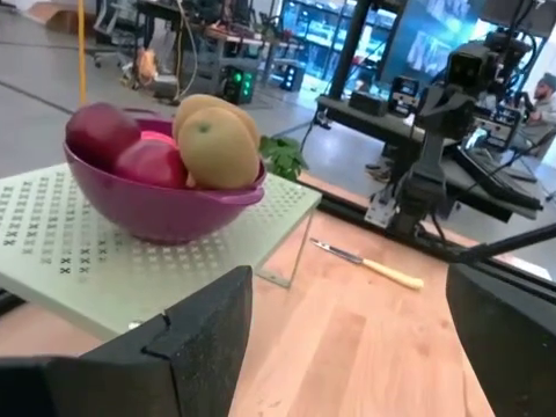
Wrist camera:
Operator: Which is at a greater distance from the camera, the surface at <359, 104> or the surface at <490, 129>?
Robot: the surface at <359, 104>
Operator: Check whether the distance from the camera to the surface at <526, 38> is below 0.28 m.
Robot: no
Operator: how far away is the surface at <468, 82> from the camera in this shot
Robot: 0.476 m
